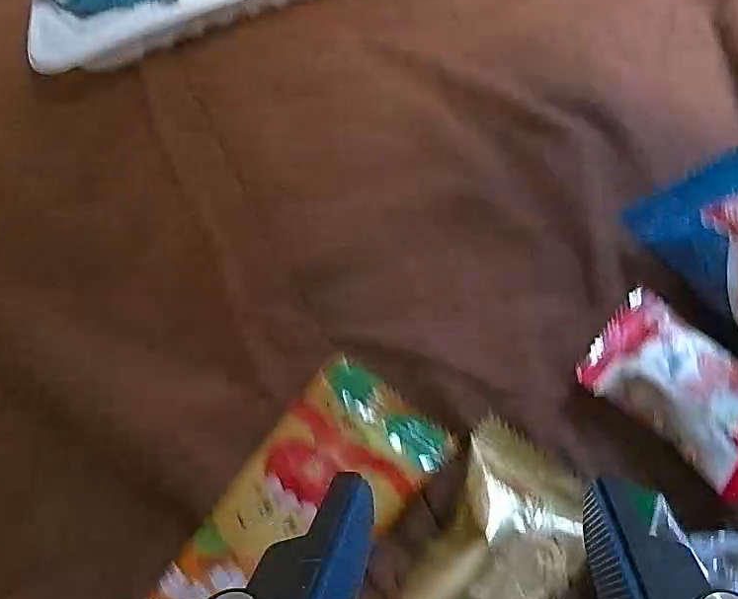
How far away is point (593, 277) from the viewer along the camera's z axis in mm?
242

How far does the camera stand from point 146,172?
0.913 ft

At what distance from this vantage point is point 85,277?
0.840ft

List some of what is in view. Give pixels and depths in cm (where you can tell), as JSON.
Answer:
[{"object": "orange packet", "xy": [307, 474], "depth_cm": 19.7}, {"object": "brown cloth", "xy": [199, 217], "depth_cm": 26.5}, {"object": "crinkled gold foil packet", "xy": [485, 592]}]

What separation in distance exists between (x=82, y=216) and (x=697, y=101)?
0.32 metres

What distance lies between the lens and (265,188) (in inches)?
10.60

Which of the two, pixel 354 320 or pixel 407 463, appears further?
pixel 354 320

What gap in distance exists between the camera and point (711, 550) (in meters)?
0.18

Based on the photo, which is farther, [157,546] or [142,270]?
[142,270]

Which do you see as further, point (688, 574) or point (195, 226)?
point (195, 226)

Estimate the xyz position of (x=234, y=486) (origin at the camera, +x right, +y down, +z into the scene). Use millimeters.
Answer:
(-47, 62, 200)

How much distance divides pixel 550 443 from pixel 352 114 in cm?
17.5

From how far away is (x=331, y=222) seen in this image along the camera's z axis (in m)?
0.26

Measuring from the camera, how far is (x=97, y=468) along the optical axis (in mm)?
220

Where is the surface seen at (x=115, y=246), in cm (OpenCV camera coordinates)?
(-11.5, -2.5, 26.2)

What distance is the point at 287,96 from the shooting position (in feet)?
0.96

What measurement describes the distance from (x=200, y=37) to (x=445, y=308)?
0.21m

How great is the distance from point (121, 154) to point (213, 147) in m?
0.05
